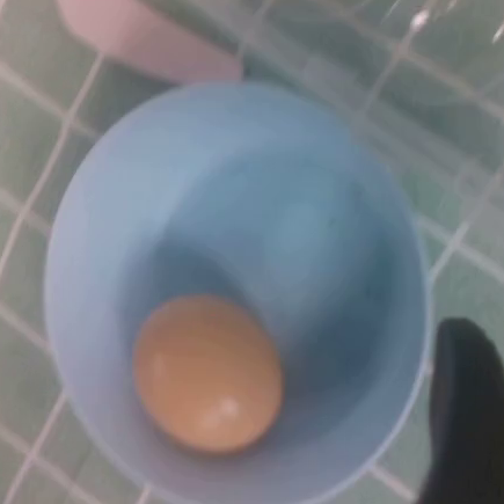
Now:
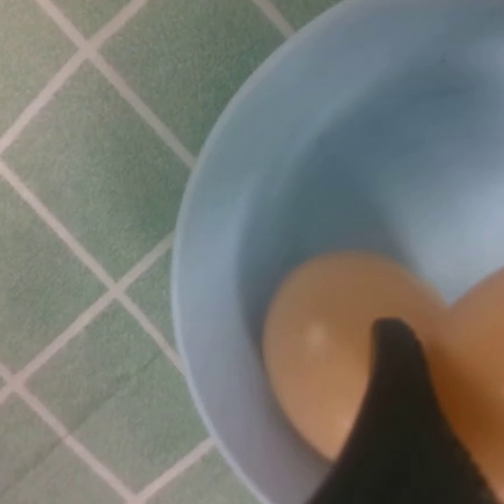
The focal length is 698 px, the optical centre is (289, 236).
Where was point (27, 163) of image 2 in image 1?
[13, 276]
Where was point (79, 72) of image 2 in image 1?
[29, 208]
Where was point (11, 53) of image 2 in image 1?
out of view
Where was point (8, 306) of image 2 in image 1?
[23, 375]
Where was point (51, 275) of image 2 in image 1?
[43, 346]
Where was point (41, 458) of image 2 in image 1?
[66, 481]
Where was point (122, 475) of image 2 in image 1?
[119, 481]
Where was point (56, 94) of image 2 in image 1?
[19, 226]
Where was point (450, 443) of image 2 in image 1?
on the gripper
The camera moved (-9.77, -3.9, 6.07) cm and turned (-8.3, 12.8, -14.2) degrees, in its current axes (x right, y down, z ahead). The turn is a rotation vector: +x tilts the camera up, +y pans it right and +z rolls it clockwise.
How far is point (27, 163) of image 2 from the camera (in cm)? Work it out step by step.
In image 1: (13, 276)
Lens distortion: small
Corrected for the turn = (13, 276) rotated by (8.3, -12.8, 14.2) degrees = (-179, 74)
Shift in x = -179 - 27 = -206 px
Pixels from centre = -179 - 289 = -468 px
Depth = (focal length · move right - pixels from centre · move ahead) / shift = (698 · (-9.77) - (-468) · 6.07) / (-206) = (-6819.46 - (-2840.76)) / (-206) = -3978.7 / (-206) = 19.3 cm
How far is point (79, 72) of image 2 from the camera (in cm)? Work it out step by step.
In image 1: (29, 208)
Lens distortion: small
Corrected for the turn = (29, 208) rotated by (8.3, -12.8, 14.2) degrees = (-145, 2)
Shift in x = -145 - 79 = -224 px
Pixels from centre = -145 - 289 = -434 px
Depth = (focal length · move right - pixels from centre · move ahead) / shift = (698 · (-9.77) - (-434) · 6.07) / (-224) = (-6819.46 - (-2634.38)) / (-224) = -4185.08 / (-224) = 18.7 cm
